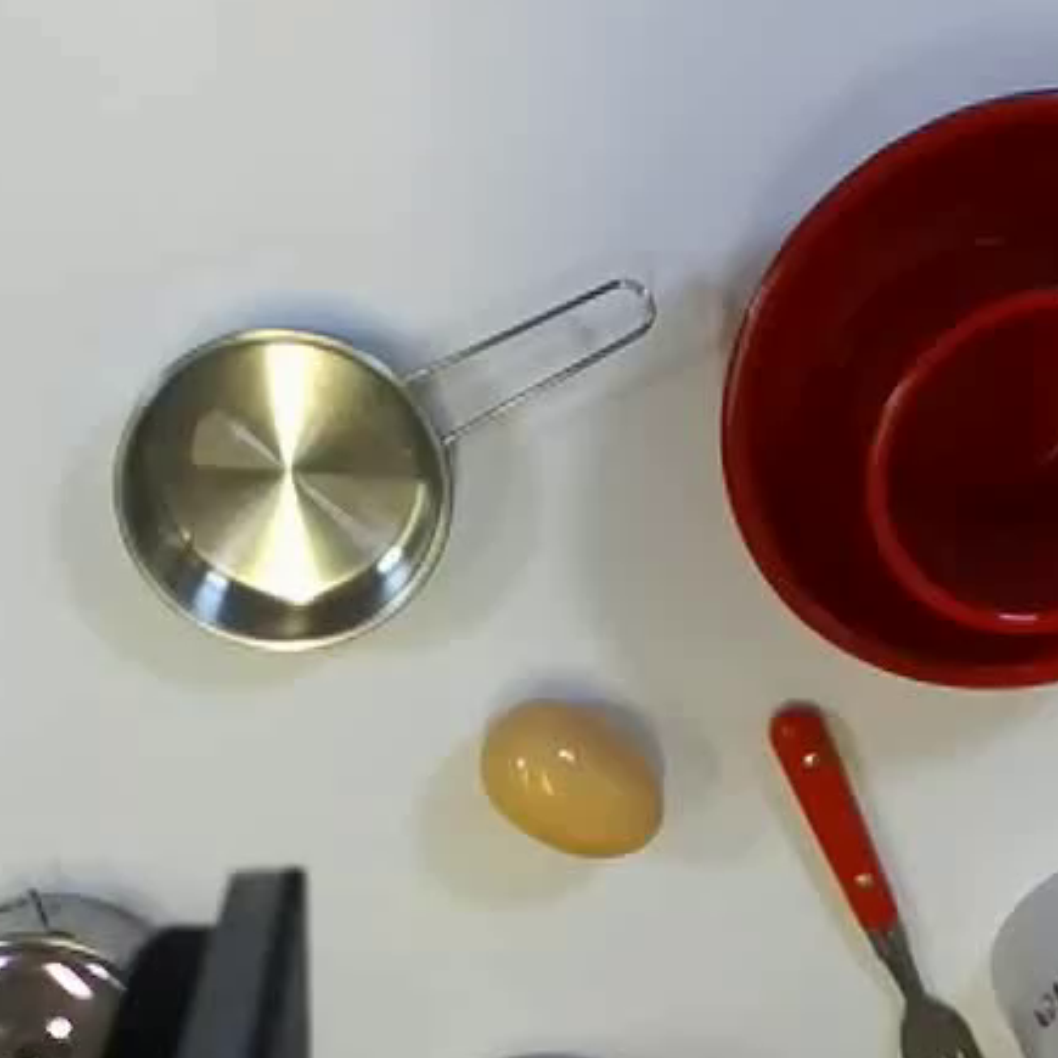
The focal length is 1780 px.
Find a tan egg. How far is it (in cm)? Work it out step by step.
Pixel: (570, 781)
Edges: (484, 740), (662, 814)
Size in pixels = √((662 - 484)² + (814 - 740)²) = 193 px
True size ≈ 6.1 cm
Depth = focal length × true size / size in pixels = 1780 × 6.1 / 193 = 56.3 cm
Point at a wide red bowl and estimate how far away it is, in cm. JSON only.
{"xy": [1034, 178], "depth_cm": 47.7}
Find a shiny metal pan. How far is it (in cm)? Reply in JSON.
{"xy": [290, 490], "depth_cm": 55.3}
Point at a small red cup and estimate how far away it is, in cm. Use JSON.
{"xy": [1049, 458], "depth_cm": 52.9}
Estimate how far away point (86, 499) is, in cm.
56.4
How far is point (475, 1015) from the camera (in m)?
0.65
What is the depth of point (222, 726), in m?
0.60
